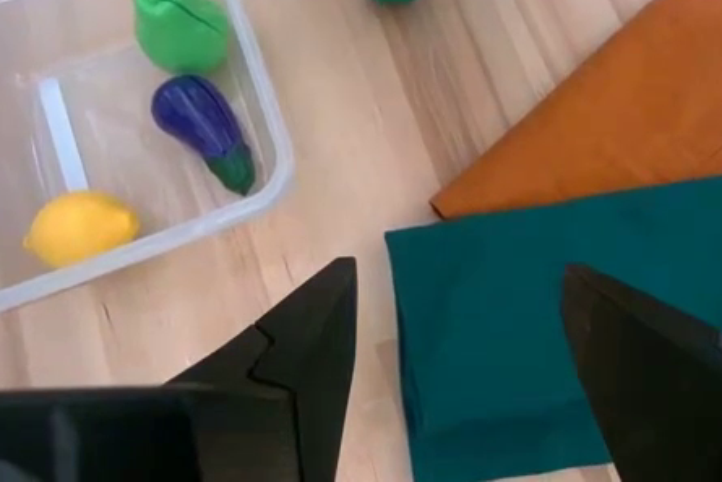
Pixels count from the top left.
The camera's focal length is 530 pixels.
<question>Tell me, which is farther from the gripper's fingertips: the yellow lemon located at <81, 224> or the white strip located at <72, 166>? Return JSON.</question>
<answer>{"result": "white strip"}</answer>
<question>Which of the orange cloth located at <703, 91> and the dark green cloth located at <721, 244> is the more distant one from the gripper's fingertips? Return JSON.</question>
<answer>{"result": "orange cloth"}</answer>
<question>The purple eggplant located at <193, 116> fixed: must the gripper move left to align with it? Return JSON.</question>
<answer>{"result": true}</answer>
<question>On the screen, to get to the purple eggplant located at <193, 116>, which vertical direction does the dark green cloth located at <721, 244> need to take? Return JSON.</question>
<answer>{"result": "up"}</answer>
